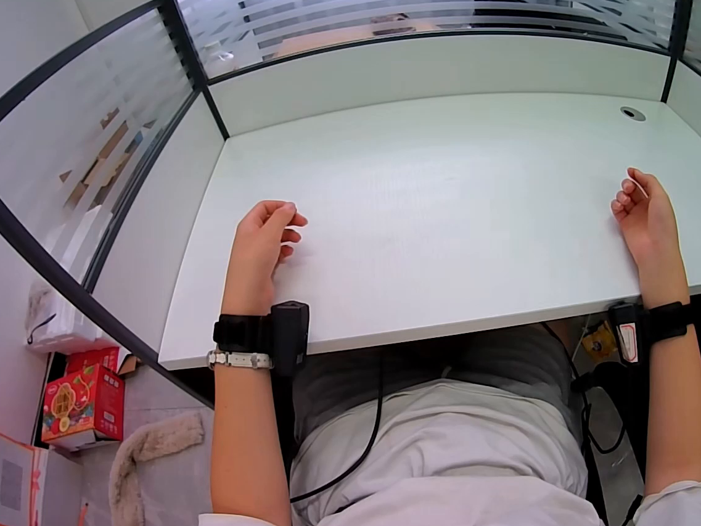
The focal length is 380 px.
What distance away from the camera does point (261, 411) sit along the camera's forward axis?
13.30 inches

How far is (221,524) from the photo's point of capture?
0.271 m

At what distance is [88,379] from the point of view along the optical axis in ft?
3.850

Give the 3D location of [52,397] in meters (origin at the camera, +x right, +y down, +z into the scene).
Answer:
(-1.311, 0.509, 1.186)

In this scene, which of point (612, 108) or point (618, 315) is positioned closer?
point (618, 315)

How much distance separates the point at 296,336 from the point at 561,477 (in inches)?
12.76

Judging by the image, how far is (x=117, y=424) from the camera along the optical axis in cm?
118.1

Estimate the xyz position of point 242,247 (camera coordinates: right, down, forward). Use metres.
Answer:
(-0.113, -0.018, 0.388)

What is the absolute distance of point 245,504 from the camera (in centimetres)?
29.5

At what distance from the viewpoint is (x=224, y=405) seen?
13.01 inches

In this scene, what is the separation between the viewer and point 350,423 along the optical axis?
42.5cm

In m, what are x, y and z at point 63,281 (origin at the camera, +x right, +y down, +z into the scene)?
(-0.283, 0.006, 0.294)

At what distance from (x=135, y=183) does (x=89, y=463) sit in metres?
1.445

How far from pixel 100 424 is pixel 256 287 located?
1.232 meters

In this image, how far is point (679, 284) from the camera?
290 mm

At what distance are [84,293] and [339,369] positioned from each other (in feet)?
1.167

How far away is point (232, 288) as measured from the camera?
36.7 cm

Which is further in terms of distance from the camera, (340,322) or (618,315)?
(340,322)

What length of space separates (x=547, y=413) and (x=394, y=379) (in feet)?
0.677

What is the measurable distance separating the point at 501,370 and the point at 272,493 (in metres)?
0.330
